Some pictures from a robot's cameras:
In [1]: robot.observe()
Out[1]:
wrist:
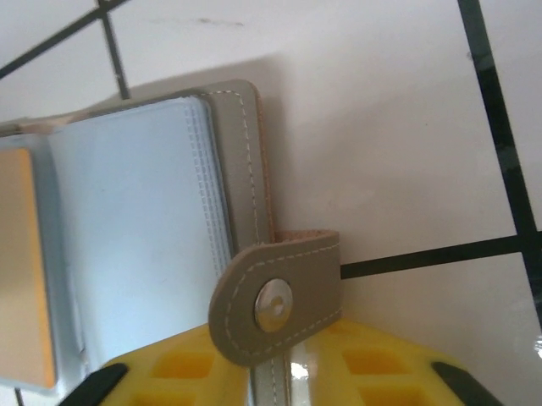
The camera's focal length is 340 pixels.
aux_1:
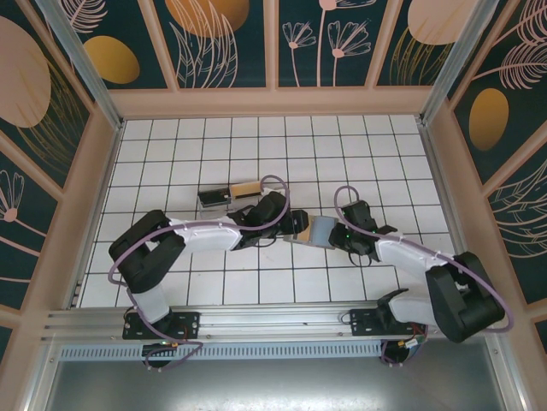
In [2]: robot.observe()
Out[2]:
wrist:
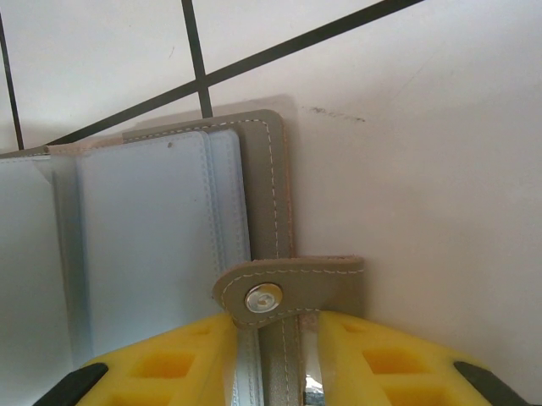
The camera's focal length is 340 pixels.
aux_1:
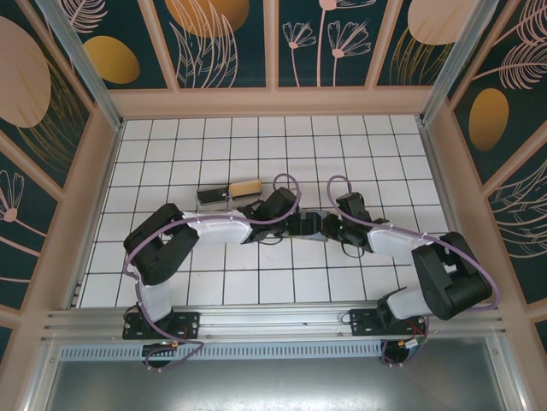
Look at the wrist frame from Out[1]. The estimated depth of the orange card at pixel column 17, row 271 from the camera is 119 mm.
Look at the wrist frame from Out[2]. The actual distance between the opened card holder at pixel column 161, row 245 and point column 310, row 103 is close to 60 mm.
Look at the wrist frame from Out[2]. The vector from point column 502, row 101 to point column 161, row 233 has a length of 93 mm.
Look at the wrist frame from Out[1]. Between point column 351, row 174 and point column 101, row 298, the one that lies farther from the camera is point column 101, row 298.
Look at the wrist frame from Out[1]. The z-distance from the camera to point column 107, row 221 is 103 mm.
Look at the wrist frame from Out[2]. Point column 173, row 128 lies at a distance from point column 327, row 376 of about 86 mm.
